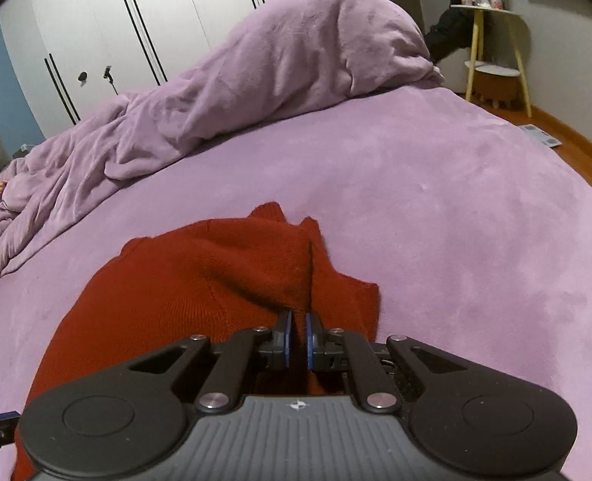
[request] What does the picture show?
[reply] A black and grey gripper is over a rust-red cloth lying on a bed with light purple bedding, with white cabinets and a small table in the background.
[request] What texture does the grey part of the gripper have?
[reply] Fine parallel ridges
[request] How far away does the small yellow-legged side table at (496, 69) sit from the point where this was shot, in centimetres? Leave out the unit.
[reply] 123.3
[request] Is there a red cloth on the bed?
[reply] Yes, a rust-red cloth is lying on the bed.
